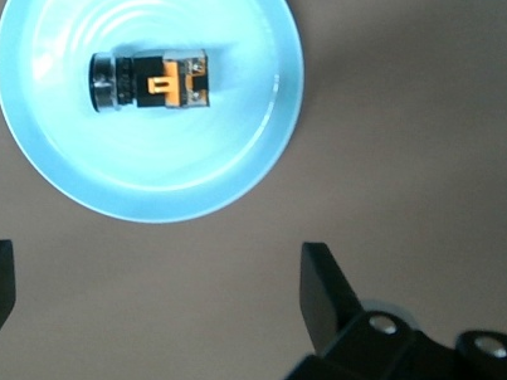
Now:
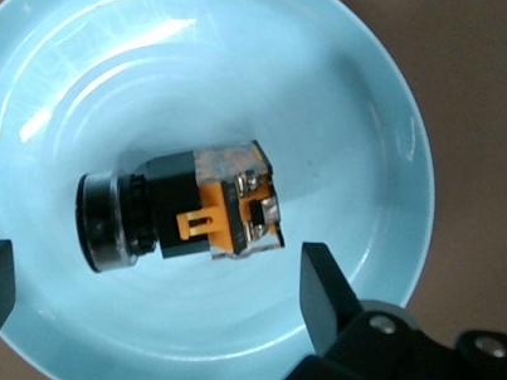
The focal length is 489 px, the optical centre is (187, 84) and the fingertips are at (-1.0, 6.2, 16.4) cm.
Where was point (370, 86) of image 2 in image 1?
[275, 26]
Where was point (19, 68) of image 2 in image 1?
out of view
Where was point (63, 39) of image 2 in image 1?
out of view
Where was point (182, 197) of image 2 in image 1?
[152, 68]
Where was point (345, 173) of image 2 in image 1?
[255, 78]
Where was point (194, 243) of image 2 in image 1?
[156, 97]
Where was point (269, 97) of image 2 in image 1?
[215, 23]
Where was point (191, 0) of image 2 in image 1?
out of view
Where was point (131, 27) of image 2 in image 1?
out of view
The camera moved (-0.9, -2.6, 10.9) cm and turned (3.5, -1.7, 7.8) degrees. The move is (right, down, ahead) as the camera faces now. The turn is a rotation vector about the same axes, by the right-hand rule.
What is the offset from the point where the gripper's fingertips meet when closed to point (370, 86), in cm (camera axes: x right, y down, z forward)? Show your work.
Same point in image 1: (275, 26)
Lens distortion: small
With the camera's turn undone = (275, 26) rotated by (-3.5, 1.7, -7.8) degrees = (283, 43)
Parallax in x = 283 − 370 = -87 px
Pixels from centre = 283 − 187 = 96 px
Depth = (focal length × move right − pixels from centre × move ahead) ÷ parallax = (489 × (-0.9) − 96 × 10.9) ÷ (-87) = (-440.1 − 1046.4) ÷ (-87) = -1486.5 ÷ (-87) = 17.1 cm
Right of the camera = (x − centre x) × depth ÷ focal length = (370 − 187) × 17.1 ÷ 489 = 6.4 cm
Down from the camera = (y − centre y) × depth ÷ focal length = (86 − 84) × 17.1 ÷ 489 = 0.1 cm
From the fingertips = (right, down, depth) − fingertips = (6.4, 0.1, 17.1) − (-1.0, 6.2, 16.4) = (7.4, -6.1, 0.7) cm
Between the fingers? no
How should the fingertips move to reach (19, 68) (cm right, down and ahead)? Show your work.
Same point in image 1: out of view, so can't triangulate
Depth by eye ≈ 18.9 cm
Right of the camera = (x − centre x) × depth ÷ focal length = (19 − 187) × 18.9 ÷ 489 = -6.5 cm
Down from the camera = (y − centre y) × depth ÷ focal length = (68 − 84) × 18.9 ÷ 489 = -0.6 cm
From the fingertips = (right, down, depth) − fingertips = (-6.5, -0.6, 18.9) − (-1.0, 6.2, 16.4) = (-5.5, -6.8, 2.5) cm
Between the fingers? no
